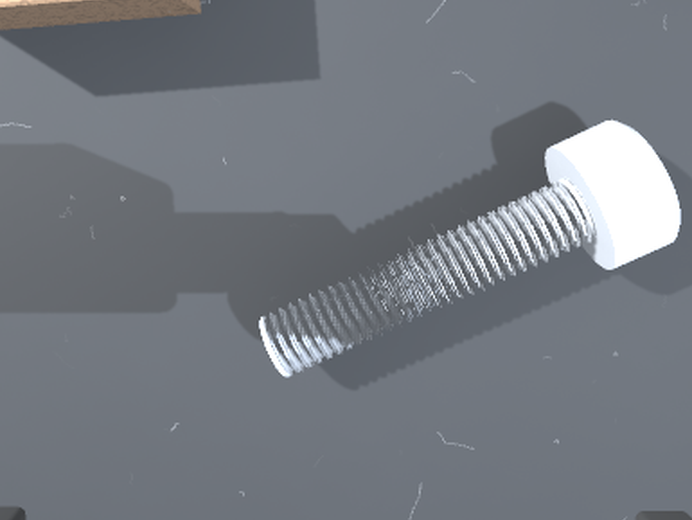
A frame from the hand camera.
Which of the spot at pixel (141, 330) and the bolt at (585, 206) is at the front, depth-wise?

bolt at (585, 206)

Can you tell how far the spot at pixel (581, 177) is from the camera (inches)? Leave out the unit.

7.1

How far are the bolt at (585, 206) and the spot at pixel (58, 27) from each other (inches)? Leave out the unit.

6.3

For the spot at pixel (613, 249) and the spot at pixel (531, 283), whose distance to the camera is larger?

spot at pixel (531, 283)

